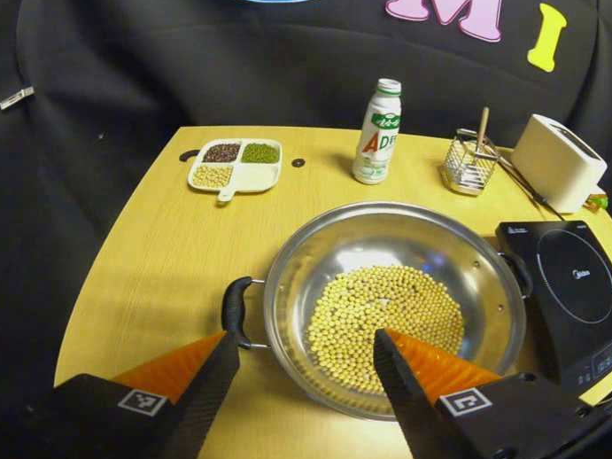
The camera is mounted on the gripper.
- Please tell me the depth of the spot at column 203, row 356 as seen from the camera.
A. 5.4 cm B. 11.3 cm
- B.
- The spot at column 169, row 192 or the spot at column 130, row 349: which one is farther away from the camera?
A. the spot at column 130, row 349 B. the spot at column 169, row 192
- B.
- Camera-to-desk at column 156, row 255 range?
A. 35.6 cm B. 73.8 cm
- A.
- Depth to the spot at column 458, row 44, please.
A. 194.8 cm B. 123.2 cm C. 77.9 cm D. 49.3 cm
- D.
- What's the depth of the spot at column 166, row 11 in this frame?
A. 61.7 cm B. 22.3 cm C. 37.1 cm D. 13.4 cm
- C.
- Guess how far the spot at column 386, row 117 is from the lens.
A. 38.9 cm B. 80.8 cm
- A.
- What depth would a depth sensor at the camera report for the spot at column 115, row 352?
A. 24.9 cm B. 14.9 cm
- A.
